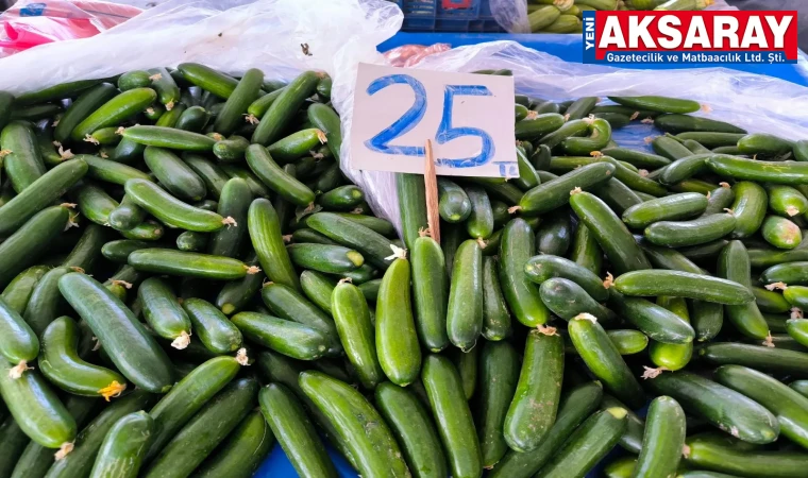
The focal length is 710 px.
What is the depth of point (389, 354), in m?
0.660
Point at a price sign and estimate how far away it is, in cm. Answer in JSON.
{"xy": [436, 119], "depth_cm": 86.6}
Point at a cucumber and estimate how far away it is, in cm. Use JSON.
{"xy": [719, 406], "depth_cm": 64.7}
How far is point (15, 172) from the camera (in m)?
0.861
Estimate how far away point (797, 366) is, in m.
0.704
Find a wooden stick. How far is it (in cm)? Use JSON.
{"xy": [432, 194], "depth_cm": 78.5}
